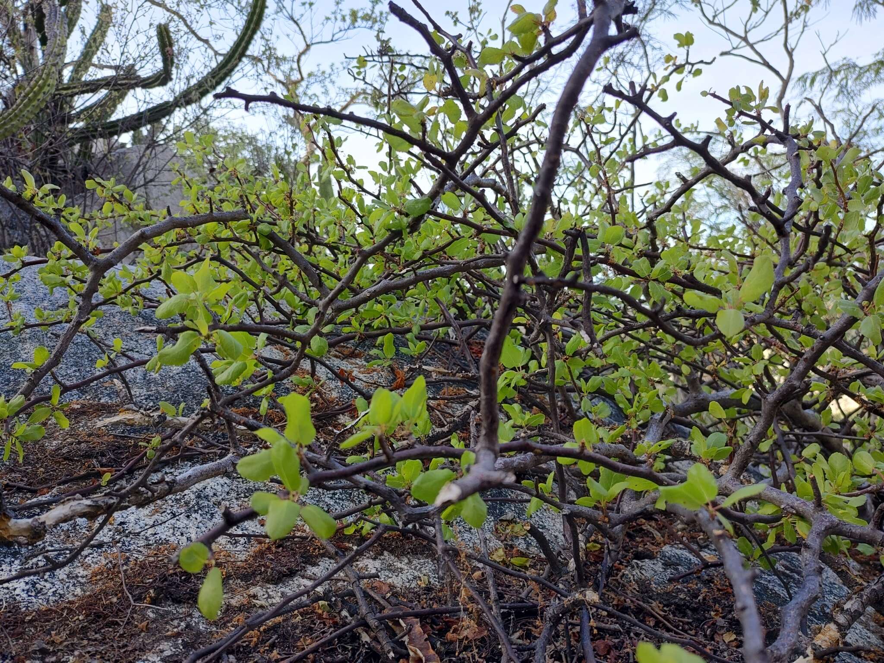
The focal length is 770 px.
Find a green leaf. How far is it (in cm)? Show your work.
Location: (692, 489)
Endpoints: (665, 500), (714, 480)
Apparent size = √((714 − 665)² + (500 − 480)²) = 53 px
Physical size ≈ 3.0 cm
Distance from the camera = focal length × physical size / apparent size = 770 × 3.0 / 53 = 43.6 cm
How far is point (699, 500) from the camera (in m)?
0.433
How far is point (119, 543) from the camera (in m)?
0.646
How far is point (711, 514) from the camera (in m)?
0.438
